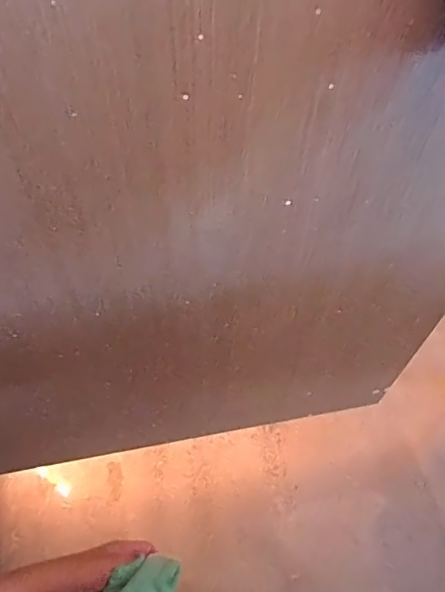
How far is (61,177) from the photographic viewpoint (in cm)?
27.0

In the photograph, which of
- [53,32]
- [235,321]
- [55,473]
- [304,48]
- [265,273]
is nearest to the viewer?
[53,32]

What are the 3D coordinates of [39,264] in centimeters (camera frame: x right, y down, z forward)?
(-11.9, -2.0, 32.3)

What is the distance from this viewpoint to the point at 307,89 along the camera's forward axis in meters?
0.255

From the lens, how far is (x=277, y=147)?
0.281m

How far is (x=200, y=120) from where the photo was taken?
10.08 inches

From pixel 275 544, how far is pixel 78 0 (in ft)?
2.414

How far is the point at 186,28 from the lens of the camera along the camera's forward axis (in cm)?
21.8

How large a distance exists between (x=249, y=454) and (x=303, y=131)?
628 millimetres

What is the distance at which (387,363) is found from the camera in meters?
0.578

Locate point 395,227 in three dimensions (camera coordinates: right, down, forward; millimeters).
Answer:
(126, -50, 357)

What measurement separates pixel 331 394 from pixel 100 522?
417mm

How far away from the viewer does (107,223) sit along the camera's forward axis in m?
0.302

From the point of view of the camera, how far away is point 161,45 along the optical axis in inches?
8.71

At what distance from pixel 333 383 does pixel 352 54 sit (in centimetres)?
42.4

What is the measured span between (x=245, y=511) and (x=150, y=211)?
0.602 meters

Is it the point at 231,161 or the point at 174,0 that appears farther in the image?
the point at 231,161

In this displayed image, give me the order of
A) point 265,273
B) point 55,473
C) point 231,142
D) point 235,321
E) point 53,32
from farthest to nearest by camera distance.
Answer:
point 55,473, point 235,321, point 265,273, point 231,142, point 53,32

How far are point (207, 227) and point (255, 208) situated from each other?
0.109ft

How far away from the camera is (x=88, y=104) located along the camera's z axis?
0.236 metres

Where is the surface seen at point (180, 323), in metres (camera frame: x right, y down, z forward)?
(-0.035, 0.023, 0.411)

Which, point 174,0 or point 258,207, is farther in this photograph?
point 258,207

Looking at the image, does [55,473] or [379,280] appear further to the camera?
[55,473]
